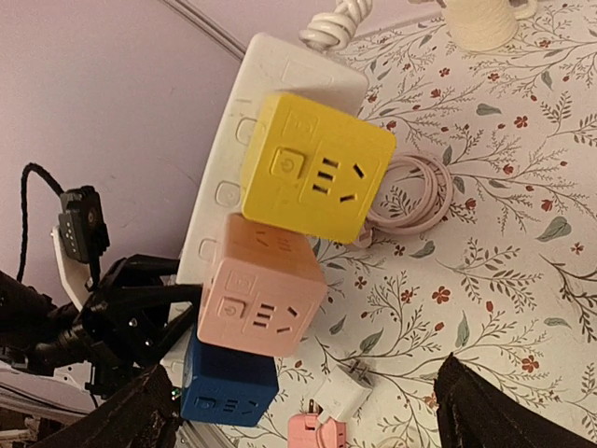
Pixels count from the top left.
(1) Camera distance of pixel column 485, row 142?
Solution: 29.2 centimetres
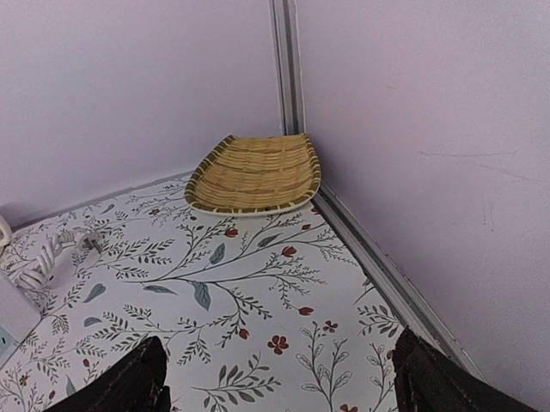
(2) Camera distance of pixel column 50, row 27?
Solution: 28.3 centimetres
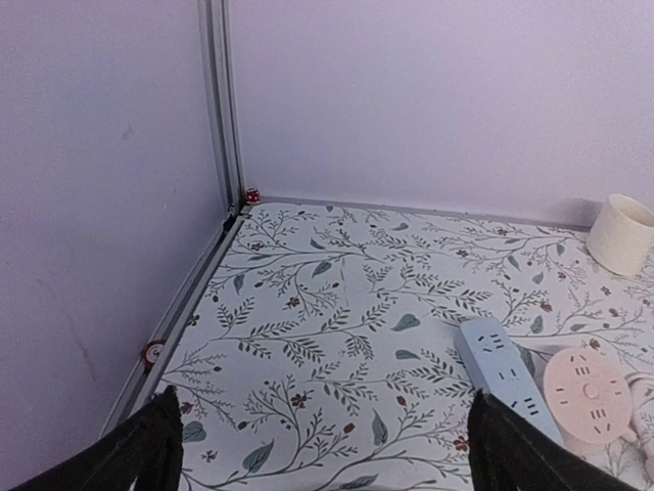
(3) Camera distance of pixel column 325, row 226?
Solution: 47.0 centimetres
